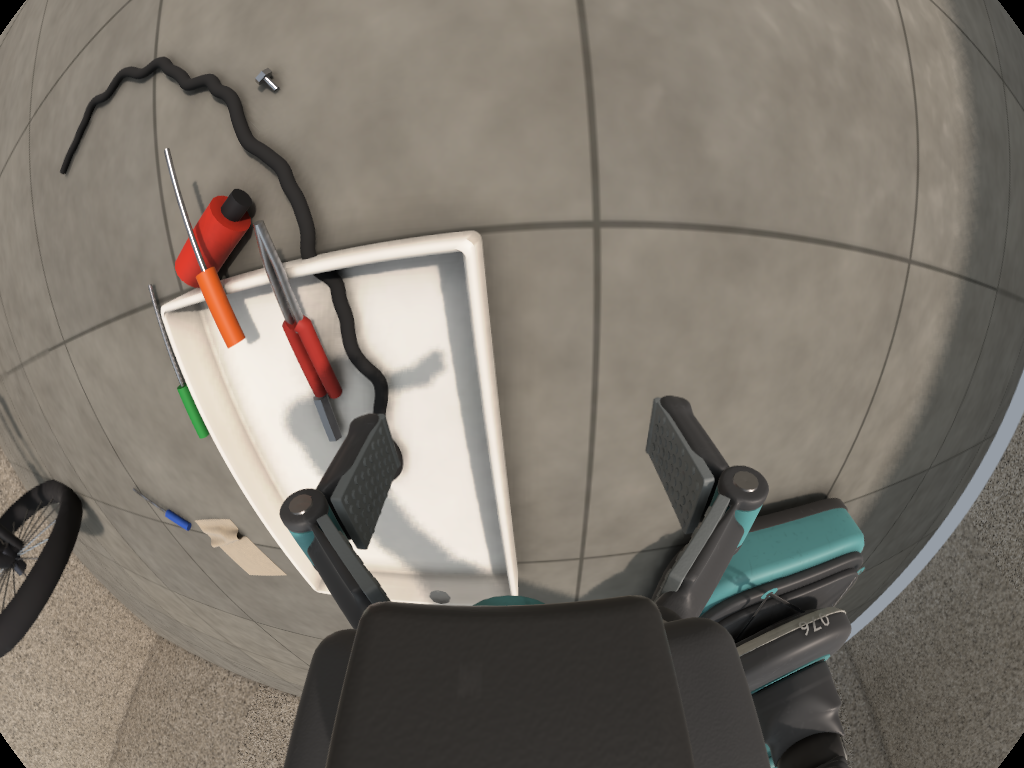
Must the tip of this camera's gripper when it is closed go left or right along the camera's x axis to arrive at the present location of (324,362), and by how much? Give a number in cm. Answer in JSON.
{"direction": "left", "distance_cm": 19.8}

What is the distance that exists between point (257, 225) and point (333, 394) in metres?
0.212

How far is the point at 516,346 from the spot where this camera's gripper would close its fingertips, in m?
0.264

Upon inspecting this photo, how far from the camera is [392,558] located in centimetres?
57.5

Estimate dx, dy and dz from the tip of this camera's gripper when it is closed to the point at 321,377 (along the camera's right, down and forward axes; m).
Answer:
(-0.208, -0.025, 0.231)

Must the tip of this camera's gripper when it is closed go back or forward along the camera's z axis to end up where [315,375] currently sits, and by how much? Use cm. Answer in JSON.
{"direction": "forward", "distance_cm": 23.5}

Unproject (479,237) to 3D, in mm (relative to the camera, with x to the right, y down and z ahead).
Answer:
(-30, -133, 321)

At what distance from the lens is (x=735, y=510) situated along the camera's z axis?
8.0 cm

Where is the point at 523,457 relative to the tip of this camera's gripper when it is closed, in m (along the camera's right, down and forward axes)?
(0.012, 0.076, 0.333)

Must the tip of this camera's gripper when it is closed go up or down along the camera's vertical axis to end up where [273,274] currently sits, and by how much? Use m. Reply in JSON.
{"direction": "up", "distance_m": 0.112}

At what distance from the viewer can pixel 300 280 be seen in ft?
1.125

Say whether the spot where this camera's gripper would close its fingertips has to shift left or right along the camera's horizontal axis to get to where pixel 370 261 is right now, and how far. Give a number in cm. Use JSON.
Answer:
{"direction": "left", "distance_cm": 11.8}

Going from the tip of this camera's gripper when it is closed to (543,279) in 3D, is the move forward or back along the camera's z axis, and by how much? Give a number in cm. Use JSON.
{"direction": "forward", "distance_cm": 22.2}

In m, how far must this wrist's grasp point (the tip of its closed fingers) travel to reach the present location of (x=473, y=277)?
0.185

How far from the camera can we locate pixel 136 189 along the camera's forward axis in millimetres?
269

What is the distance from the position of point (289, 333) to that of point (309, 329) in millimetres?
22

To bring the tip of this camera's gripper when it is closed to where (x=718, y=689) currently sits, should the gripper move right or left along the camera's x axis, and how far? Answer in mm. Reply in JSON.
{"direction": "right", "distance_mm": 26}

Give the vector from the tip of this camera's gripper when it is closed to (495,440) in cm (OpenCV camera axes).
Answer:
(-1.9, 3.8, 23.1)

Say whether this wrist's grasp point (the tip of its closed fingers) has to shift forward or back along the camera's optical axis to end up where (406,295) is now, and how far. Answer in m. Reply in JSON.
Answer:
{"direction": "forward", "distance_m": 0.220}
